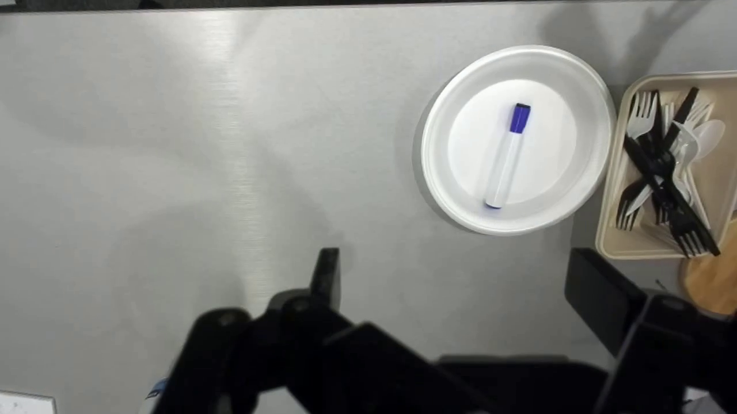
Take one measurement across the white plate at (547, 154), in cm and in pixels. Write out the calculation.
Physical size: about 22.4 cm
Opposite edges: (496, 235), (533, 45)
Size in pixels = sqrt((533 - 496)^2 + (235 - 45)^2) = 194 px
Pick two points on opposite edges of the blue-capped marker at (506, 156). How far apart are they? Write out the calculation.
Physical size: about 13.1 cm
Opposite edges: (493, 208), (520, 103)
Size in pixels = sqrt((520 - 493)^2 + (208 - 103)^2) = 108 px
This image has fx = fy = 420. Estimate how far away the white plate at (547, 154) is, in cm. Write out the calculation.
Depth = focal length * physical size / size in pixels = 420 * 22.4 / 194 = 48.5 cm
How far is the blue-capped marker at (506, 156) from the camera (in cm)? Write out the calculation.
Depth = focal length * physical size / size in pixels = 420 * 13.1 / 108 = 50.9 cm
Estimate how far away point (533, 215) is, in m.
0.535
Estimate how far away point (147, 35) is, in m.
0.470
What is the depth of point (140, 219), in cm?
55.6
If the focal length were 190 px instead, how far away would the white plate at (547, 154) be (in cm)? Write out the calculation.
Depth = focal length * physical size / size in pixels = 190 * 22.4 / 194 = 21.9 cm
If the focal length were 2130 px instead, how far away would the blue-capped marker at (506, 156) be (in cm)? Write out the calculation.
Depth = focal length * physical size / size in pixels = 2130 * 13.1 / 108 = 258.4 cm
